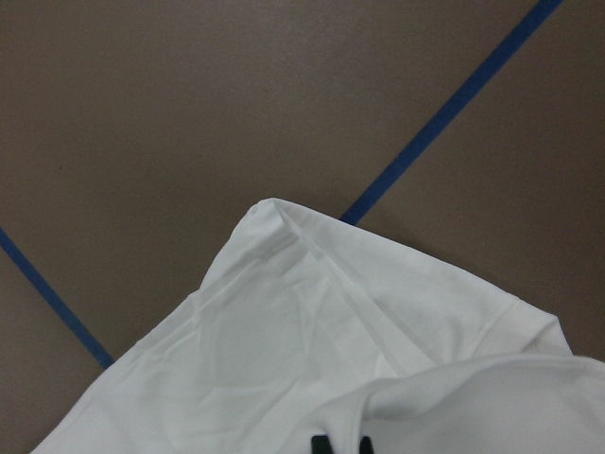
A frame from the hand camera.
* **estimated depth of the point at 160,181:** 30.9 cm
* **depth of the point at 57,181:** 33.0 cm
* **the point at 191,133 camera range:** 30.5 cm
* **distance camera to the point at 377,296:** 26.3 cm
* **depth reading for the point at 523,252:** 25.0 cm
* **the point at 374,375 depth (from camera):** 26.4 cm
